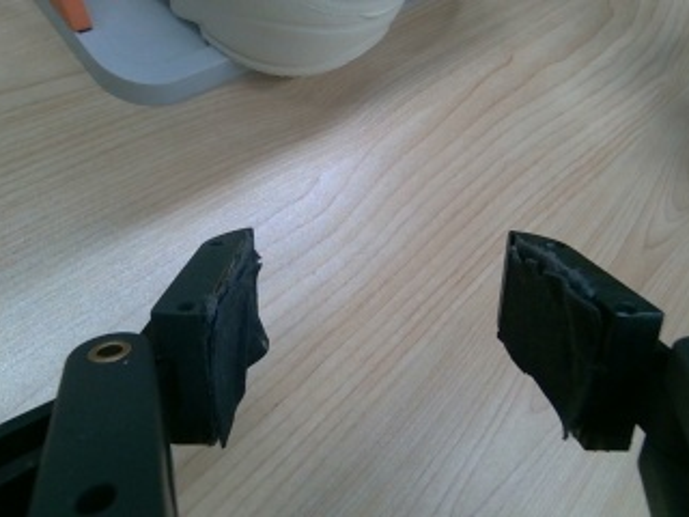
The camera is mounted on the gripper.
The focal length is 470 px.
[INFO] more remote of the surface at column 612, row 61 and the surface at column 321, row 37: surface at column 612, row 61
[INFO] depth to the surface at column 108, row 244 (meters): 0.153
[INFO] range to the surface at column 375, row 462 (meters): 0.162
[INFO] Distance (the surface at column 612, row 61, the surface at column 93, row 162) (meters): 0.320
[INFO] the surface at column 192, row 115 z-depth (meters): 0.182
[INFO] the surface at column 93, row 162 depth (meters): 0.161
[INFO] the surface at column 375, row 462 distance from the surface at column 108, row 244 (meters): 0.117
